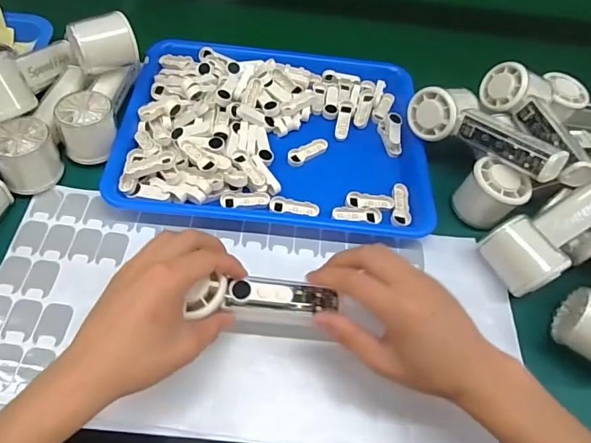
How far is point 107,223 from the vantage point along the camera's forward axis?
419 mm

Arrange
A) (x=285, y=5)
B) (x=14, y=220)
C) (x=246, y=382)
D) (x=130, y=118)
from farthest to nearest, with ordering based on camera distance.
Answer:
1. (x=285, y=5)
2. (x=130, y=118)
3. (x=14, y=220)
4. (x=246, y=382)

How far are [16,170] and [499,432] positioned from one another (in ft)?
1.477

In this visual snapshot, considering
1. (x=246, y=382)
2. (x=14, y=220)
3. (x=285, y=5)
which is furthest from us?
(x=285, y=5)

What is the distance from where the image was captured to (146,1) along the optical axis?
1111mm

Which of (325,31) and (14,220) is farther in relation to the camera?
(325,31)

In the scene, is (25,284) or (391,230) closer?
(25,284)

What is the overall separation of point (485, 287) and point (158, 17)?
1126mm

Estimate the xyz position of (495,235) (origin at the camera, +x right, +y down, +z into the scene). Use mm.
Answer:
(188, 11, 423)

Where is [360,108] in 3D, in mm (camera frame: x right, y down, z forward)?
(79, -140, 516)

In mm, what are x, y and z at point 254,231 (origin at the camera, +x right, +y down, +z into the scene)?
(-42, 8, 438)

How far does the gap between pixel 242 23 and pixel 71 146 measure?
3.048 ft

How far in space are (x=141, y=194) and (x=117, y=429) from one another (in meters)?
0.201

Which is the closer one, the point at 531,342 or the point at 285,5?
the point at 531,342

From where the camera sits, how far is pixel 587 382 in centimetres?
41.7

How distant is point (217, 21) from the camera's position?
119.9 centimetres

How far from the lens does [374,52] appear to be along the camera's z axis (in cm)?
124.9

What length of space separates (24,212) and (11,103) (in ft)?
0.353

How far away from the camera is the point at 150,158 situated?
1.402ft

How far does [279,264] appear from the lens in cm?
42.2

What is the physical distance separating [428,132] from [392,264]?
0.211m

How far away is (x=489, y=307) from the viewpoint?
1.425ft

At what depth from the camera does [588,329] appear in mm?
383
